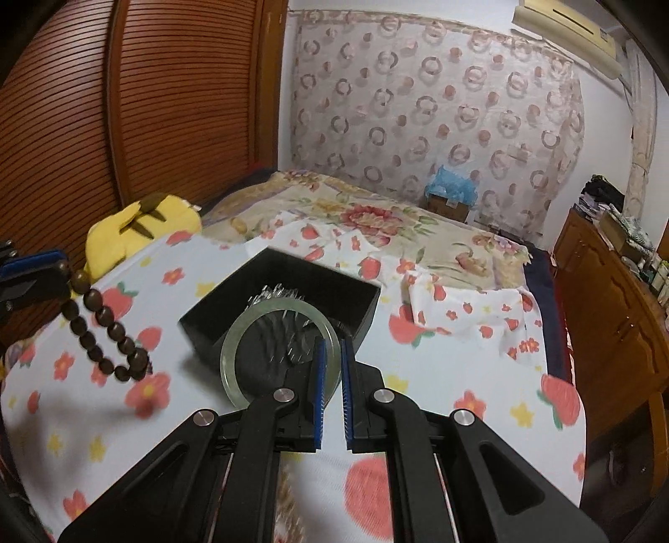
- The spot at pixel (236, 120) and the spot at pixel (455, 153): how much farther off is the second one? Use m. Tell me briefly.
- Estimated 0.59 m.
- how much deeper in the frame is the spot at pixel (291, 154) than the spot at pixel (335, 220)
Use m. Tell me briefly.
- Something like 1.05 m.
- Which is nearest the camera out of the spot at pixel (476, 96) and the spot at pixel (294, 97)? Answer in a sentence.
- The spot at pixel (476, 96) is closest.
